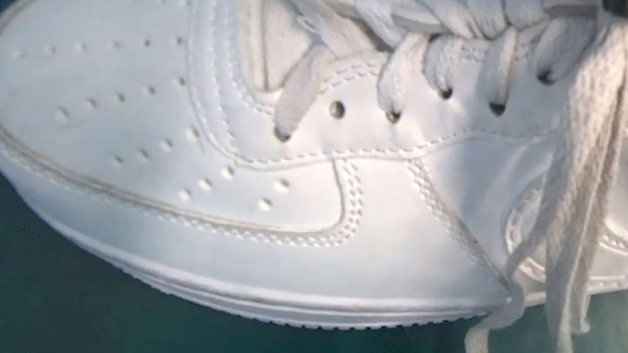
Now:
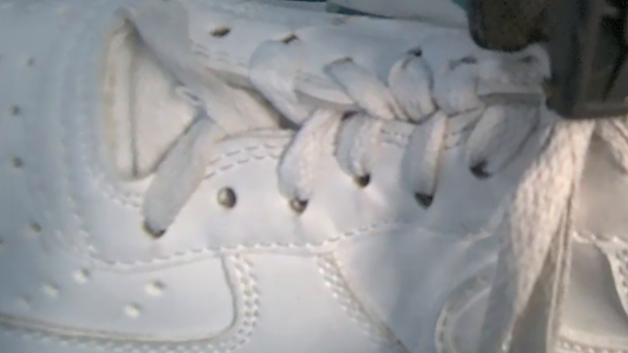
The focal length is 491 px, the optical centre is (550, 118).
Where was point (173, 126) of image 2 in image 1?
[295, 51]
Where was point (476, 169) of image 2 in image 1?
[542, 77]
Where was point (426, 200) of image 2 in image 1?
[499, 108]
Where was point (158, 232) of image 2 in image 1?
[285, 137]
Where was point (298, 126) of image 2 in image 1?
[393, 48]
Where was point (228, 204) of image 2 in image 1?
[338, 115]
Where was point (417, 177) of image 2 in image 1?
[491, 88]
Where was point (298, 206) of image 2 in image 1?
[392, 118]
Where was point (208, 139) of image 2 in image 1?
[322, 60]
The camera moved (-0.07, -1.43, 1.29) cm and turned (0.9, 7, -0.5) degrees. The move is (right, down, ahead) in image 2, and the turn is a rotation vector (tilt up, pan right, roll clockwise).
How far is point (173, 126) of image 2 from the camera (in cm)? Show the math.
In image 1: (295, 51)
Lens distortion: small
Without the rotation = (295, 51) rotated by (-0.9, -7, 0.5) degrees = (215, 51)
Parallax in y = 51 − 126 = -75 px
Pixels from centre = 51 − 118 = -67 px
Depth = (focal length × move down − pixels from centre × move ahead) ÷ parallax = (491 × (-1.43) − (-67) × 1.29) ÷ (-75) = (-702.13 − (-86.43)) ÷ (-75) = -615.7 ÷ (-75) = 8.2 cm
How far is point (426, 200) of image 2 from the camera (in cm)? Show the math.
In image 1: (499, 108)
Lens distortion: small, but non-square pixels can throw off triangulation
Depth ≈ 9.2 cm
